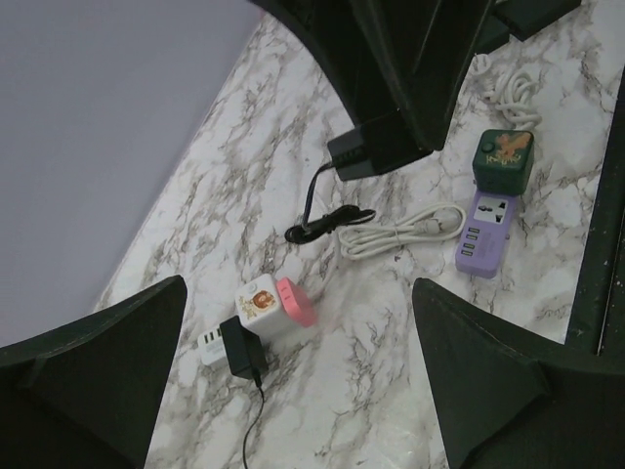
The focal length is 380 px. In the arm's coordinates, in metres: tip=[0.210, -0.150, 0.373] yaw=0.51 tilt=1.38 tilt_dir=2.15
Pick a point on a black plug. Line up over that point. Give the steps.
Black plug: at (244, 347)
Spot straight below the gripper: (425, 391)
Offset right in the image ≈ -0.201 m
Offset up in the image ≈ 0.053 m
Image right, in the arm's axes = (cos(yaw), sin(yaw)) = (cos(0.51), sin(0.51)) = (0.873, 0.488)
Image up, in the arm's axes = (-sin(yaw), cos(yaw)) = (-0.488, 0.873)
Move = offset right × image right + offset up × image up = -0.201 × (0.873, 0.488) + 0.053 × (-0.488, 0.873) = (-0.201, -0.052) m
New position = tip + move = (0.210, -0.150) + (-0.201, -0.052) = (0.009, -0.202) m
Distance to move = √((-0.201)² + (-0.052)²) = 0.208 m
Lined up before moving (within 0.02 m)? 0.208 ≥ 0.02, so no
